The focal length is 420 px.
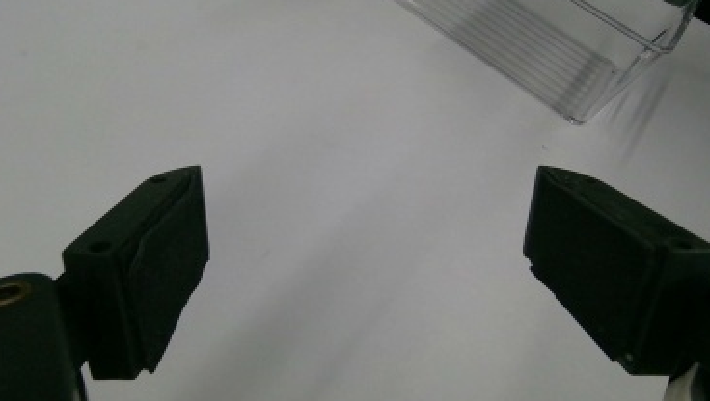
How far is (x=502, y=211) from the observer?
0.26m

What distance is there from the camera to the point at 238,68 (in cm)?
26.7

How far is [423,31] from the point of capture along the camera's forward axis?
32.5cm

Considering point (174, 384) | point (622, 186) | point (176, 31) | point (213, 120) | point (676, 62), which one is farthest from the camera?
point (676, 62)

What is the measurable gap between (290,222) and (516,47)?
24.4 cm

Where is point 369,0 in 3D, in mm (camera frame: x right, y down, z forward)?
(11, -159, 330)

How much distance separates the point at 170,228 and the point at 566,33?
0.39 metres

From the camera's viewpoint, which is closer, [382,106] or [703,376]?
[703,376]

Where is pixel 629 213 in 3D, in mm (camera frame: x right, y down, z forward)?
(52, 2, 80)

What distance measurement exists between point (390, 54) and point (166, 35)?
0.15 meters

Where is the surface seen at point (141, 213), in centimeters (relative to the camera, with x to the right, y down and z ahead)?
(-4.0, 0.2, 7.6)

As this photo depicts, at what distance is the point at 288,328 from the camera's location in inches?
7.77

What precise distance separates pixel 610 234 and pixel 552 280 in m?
0.02

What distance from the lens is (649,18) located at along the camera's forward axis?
31.5 cm

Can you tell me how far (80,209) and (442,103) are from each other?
22.9 centimetres

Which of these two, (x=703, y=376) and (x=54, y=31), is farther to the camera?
(x=54, y=31)

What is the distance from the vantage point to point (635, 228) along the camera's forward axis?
0.07m

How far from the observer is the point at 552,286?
95 mm

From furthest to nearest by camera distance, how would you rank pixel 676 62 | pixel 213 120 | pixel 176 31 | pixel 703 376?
pixel 676 62 > pixel 176 31 > pixel 213 120 > pixel 703 376

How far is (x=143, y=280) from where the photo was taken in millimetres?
72

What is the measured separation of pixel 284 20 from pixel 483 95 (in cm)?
15.4

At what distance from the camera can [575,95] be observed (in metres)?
0.32

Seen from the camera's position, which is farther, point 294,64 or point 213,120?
point 294,64
